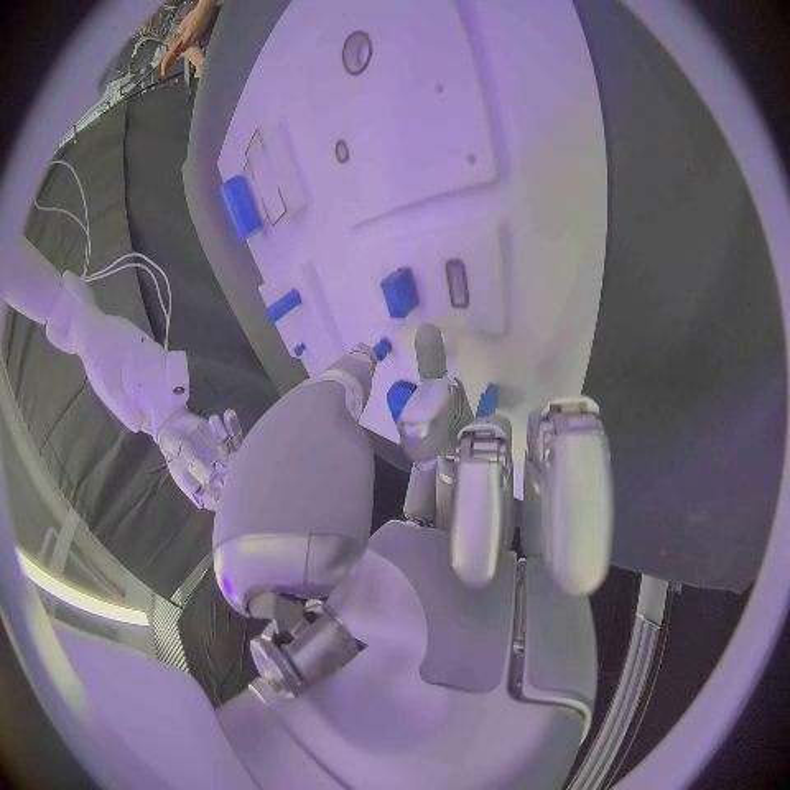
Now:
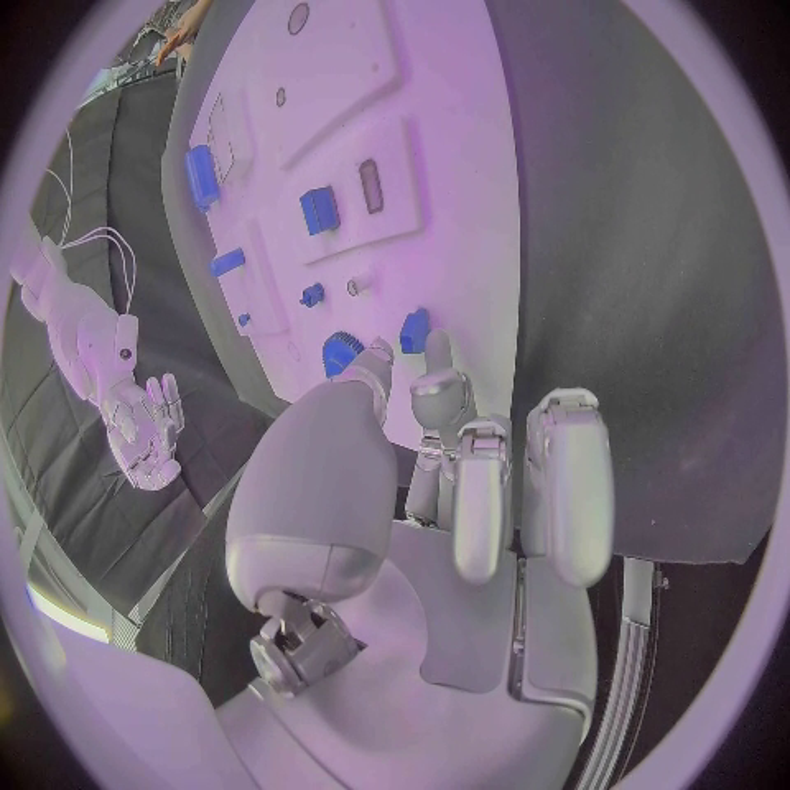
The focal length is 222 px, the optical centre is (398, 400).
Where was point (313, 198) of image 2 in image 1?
[396, 286]
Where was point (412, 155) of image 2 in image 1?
[502, 264]
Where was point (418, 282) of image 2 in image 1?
[493, 367]
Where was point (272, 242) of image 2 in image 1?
[333, 291]
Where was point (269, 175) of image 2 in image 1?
[328, 227]
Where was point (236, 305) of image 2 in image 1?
[291, 338]
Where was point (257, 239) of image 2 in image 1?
[315, 285]
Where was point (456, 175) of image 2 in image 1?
[543, 293]
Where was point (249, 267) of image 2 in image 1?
[306, 308]
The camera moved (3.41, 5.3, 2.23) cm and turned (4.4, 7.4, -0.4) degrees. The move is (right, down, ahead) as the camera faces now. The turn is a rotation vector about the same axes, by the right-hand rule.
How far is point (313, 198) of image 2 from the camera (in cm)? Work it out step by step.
Match in image 1: (396, 286)
Lens distortion: too large to triangulate
Depth by eye ~ 10.8 cm
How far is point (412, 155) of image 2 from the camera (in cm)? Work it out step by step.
Match in image 1: (502, 264)
Lens distortion: too large to triangulate
Depth by eye ~ 8.9 cm
